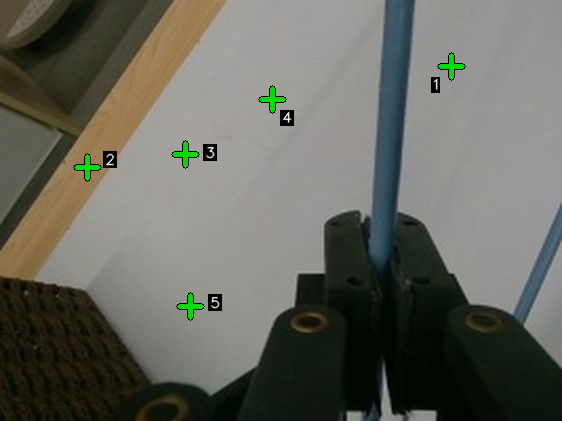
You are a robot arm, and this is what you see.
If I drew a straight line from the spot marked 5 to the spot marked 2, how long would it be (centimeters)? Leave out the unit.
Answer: 21.2
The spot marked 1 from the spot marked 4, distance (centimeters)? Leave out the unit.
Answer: 13.0
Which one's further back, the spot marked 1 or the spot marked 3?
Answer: spot marked 3
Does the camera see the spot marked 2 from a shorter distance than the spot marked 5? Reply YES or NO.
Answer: NO
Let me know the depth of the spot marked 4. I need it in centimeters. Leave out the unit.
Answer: 34.4
